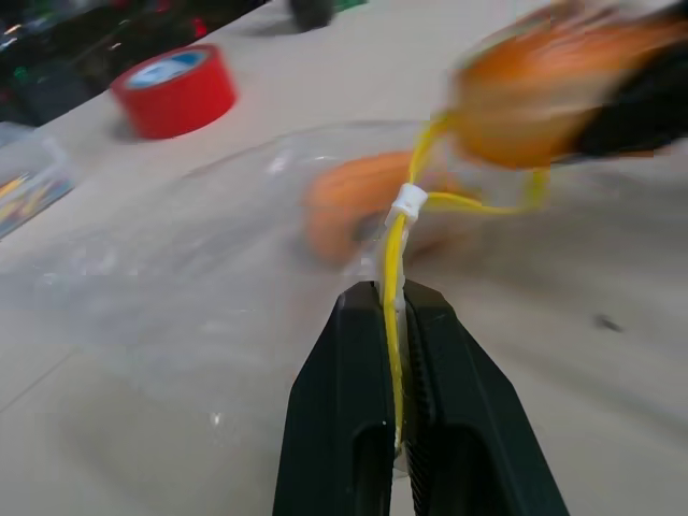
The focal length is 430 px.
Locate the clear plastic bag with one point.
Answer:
(195,247)

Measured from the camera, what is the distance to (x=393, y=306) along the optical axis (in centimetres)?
7.9

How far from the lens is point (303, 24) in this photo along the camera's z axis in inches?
19.25

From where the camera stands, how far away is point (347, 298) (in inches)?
3.17

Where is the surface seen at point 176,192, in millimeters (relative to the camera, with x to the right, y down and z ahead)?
(-112, -47, 284)

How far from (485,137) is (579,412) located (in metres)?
0.09

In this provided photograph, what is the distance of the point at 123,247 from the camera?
0.25 meters

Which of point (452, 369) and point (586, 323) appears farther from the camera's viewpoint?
point (586, 323)

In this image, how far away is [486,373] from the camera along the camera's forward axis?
6.6 centimetres

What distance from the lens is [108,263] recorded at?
239mm

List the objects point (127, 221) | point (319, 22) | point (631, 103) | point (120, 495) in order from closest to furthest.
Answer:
1. point (631, 103)
2. point (120, 495)
3. point (127, 221)
4. point (319, 22)

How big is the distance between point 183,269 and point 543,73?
181 mm

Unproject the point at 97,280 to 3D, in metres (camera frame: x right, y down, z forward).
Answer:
(-0.135, 0.009, 0.230)

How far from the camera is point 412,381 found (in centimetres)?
6.9

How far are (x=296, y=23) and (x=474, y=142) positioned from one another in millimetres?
448

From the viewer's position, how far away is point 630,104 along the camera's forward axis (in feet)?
0.37

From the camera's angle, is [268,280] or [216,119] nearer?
[268,280]

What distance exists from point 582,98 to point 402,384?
0.310 ft
